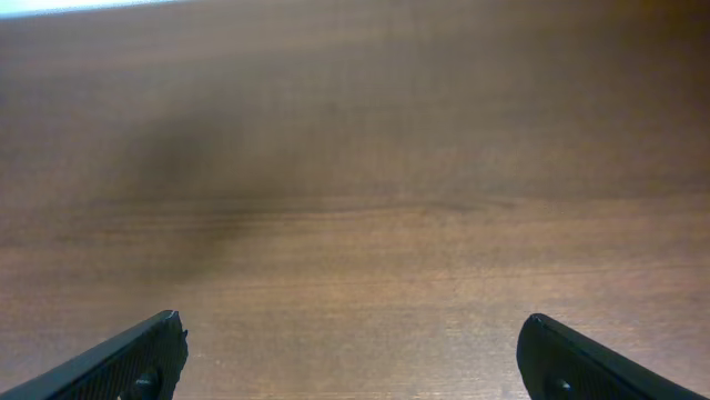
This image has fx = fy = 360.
Question: If you measured from the camera, would point x=455, y=286 or point x=148, y=347 be closer?
Answer: Point x=148, y=347.

Question: the camera and point x=417, y=78 less than 100 cm apart? (Y/N)
Answer: Y.

Question: dist point x=148, y=347 to point x=667, y=252 (centimeters)?
Answer: 46 cm.

Question: What's the distance from my viewpoint to point x=667, y=252 (centimeters)?
Answer: 36 cm.

Question: How much farther from the camera is point x=492, y=38 than point x=350, y=192 (centimeters)?
Answer: 9 cm.

Question: So how far away from us is point x=659, y=46 in this picture (centimeters)?
Answer: 48 cm.

